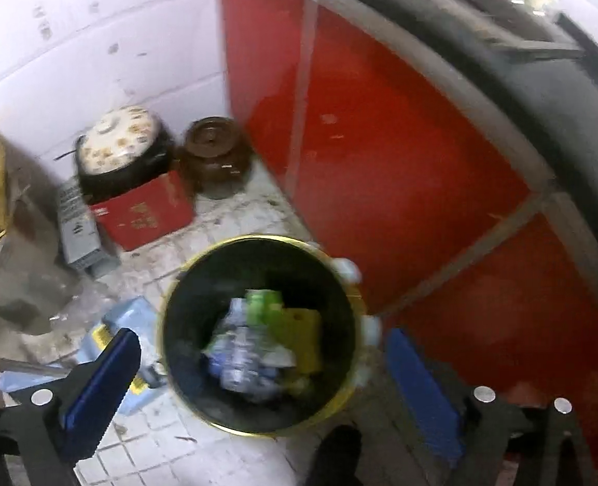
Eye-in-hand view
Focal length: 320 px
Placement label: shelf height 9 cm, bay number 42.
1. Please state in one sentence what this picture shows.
The picture shows a view from above of a round, dark container holding several items, standing on a tiled floor beside glossy red panels.
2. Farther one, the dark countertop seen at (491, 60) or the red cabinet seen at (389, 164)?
red cabinet
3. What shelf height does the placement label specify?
The label specifies a shelf height of 9 cm.
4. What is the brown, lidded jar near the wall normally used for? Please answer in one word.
Storage
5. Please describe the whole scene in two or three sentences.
A round, dark container with a yellowish rim stands on a dirty tiled floor and holds green, yellow and clear or whitish items. Glossy red panels beneath a dark counter fill the right side, while a brown jar, a dark pot with a patterned top and a red box are near the white tiled wall. Parts of a gripper with blue pads are visible at the lower edges.
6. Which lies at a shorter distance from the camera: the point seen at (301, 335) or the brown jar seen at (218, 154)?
point seen at (301, 335)
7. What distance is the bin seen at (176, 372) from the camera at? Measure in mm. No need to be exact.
338
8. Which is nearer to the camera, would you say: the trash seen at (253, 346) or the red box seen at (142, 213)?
trash
